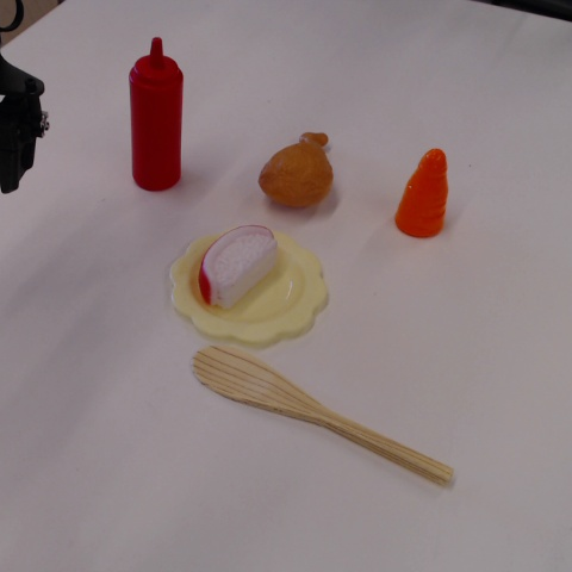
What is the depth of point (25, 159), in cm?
41.3
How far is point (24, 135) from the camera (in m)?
0.381
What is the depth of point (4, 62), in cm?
37.4
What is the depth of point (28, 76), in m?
0.367
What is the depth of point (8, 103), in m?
0.370
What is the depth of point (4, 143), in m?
0.376
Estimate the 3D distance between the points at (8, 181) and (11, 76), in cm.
5.9
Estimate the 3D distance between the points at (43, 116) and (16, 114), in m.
0.014
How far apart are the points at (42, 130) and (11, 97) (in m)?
0.024
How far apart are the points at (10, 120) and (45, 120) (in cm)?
2.0
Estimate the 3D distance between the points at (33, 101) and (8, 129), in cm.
1.9
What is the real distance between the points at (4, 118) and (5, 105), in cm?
0.7
